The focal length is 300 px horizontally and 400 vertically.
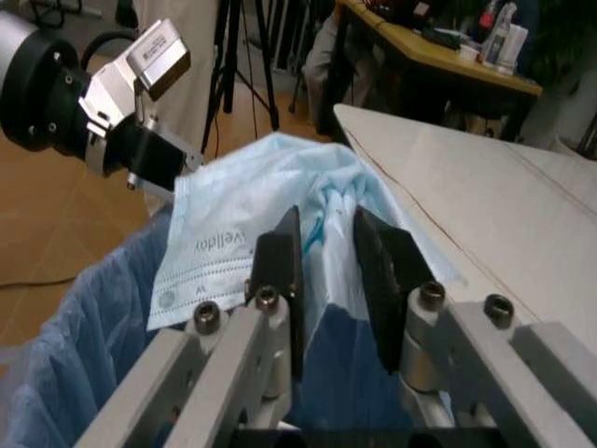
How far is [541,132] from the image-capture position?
2.426m

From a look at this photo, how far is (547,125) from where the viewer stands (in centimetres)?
238.9

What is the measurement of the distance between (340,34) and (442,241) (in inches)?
76.23

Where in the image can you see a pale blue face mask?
(251, 224)

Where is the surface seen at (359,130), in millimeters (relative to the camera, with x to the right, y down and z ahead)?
(107, -123, 515)

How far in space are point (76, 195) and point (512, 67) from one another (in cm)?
213.1

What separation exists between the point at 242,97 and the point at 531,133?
2392 mm

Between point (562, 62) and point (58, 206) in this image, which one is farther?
point (562, 62)

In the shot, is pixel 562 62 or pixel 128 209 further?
pixel 562 62

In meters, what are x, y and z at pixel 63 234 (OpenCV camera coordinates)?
(-0.955, 0.022, 1.235)

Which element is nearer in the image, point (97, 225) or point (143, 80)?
point (143, 80)

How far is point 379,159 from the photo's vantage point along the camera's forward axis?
1.502 ft

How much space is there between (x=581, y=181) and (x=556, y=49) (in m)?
2.107

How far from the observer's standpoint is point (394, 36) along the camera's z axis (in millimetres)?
1409

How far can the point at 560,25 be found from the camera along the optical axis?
201.6cm

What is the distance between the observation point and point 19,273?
3.557 feet

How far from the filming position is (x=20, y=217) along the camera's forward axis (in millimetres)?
1236

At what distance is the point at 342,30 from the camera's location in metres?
2.011
